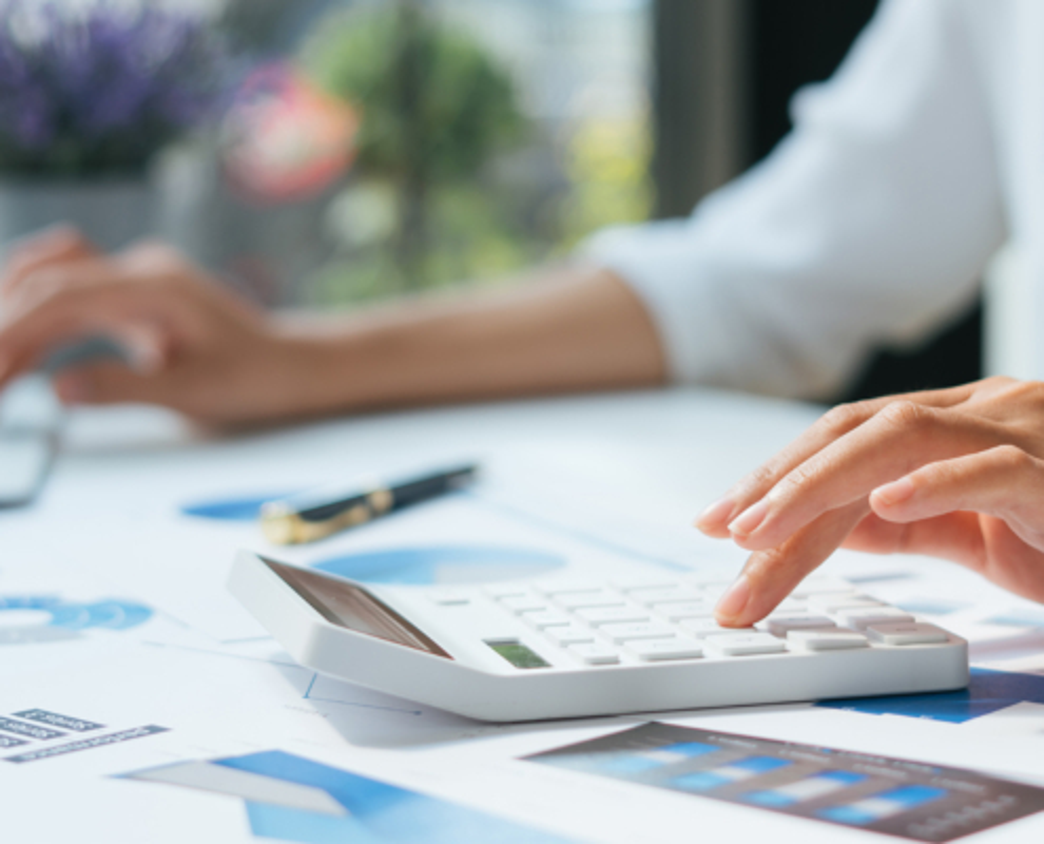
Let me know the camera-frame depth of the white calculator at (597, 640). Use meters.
0.45 m

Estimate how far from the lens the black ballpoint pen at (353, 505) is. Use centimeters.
64 cm

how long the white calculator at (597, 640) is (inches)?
7 in

